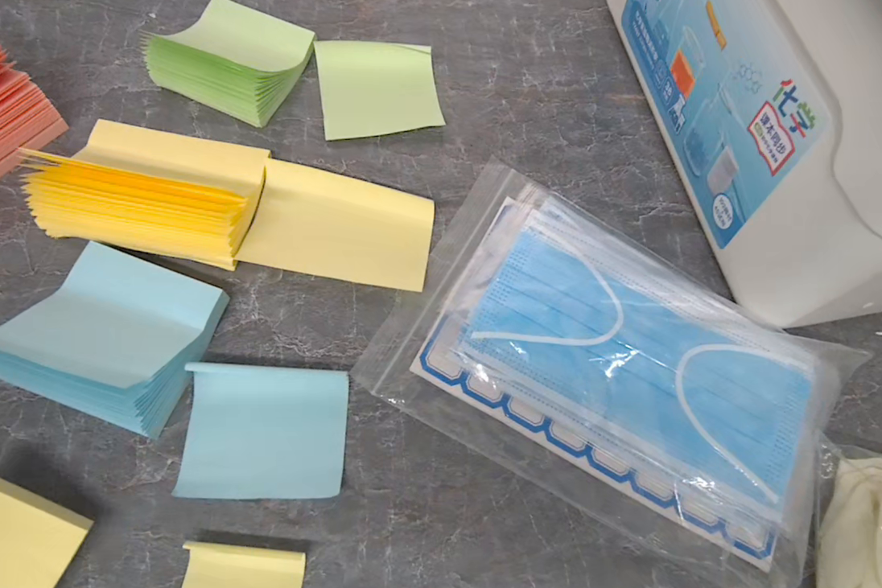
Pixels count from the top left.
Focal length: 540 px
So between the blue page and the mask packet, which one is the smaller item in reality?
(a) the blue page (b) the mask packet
(a) the blue page
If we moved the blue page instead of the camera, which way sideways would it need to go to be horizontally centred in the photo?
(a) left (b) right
(b) right
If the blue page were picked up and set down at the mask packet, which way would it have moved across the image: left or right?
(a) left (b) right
(b) right
